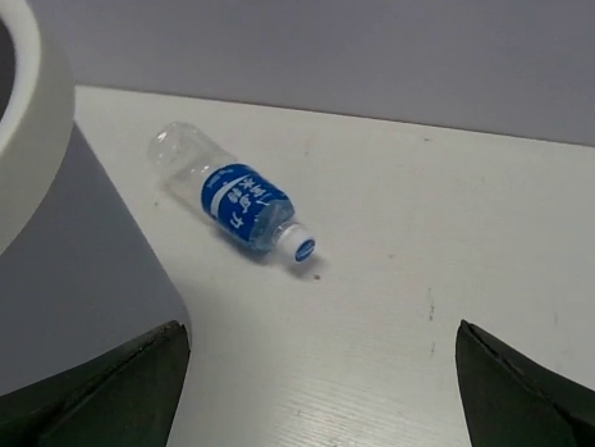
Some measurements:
- In this image, how far are the gripper's fingertips from the bottle @ 220,188 (inches)? Tell me briefly.
- The gap is 13.6 inches.
